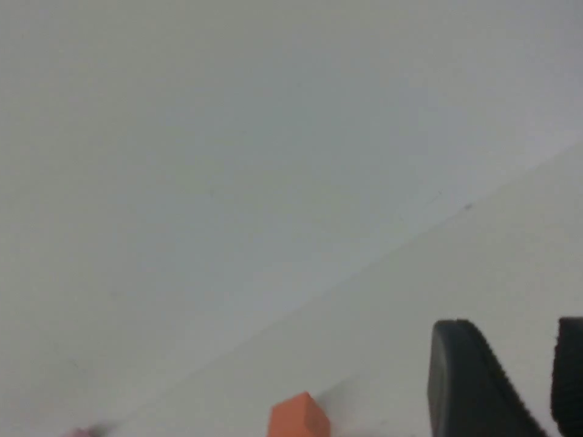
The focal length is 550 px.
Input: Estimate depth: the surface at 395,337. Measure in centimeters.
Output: 48.4 cm.
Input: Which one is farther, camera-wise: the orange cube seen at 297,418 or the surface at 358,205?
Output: The surface at 358,205.
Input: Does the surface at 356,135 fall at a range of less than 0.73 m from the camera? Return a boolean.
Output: True
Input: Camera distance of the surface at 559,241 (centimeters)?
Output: 45.8 cm.
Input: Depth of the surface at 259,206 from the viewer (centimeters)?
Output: 56.8 cm.
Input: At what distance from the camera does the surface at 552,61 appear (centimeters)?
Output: 52.2 cm.
